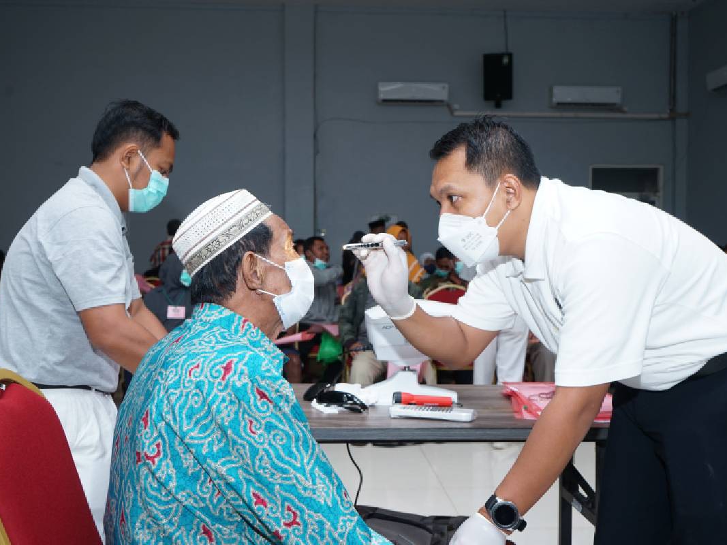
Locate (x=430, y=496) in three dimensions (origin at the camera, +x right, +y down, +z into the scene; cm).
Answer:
(30, 99, 317)

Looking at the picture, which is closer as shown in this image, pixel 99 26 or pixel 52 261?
pixel 52 261

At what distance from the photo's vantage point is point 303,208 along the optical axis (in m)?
8.41

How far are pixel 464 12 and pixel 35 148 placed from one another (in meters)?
5.25

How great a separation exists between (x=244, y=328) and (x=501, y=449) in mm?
3144

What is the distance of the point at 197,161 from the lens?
842 cm

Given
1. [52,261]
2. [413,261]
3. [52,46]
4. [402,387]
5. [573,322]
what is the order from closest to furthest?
[573,322] → [52,261] → [402,387] → [413,261] → [52,46]

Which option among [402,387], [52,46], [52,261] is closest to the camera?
[52,261]

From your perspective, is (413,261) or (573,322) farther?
(413,261)

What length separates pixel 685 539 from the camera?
1.34 m

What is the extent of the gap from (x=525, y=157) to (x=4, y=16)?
8534 mm

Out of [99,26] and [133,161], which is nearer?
[133,161]

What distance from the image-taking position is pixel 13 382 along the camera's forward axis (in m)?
1.15

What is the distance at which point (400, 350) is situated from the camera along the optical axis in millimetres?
1963

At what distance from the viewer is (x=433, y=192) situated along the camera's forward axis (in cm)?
146

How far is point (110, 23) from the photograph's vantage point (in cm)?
830

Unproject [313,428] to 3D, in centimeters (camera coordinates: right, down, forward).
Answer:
(-12, 36, 167)

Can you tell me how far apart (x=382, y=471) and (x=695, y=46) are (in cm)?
743

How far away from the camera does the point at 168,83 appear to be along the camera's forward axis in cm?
837

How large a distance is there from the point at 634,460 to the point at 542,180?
0.61 meters

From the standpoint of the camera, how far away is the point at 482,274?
1.75m

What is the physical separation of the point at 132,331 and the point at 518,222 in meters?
0.89

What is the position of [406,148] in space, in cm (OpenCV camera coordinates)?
(52, -149, 863)
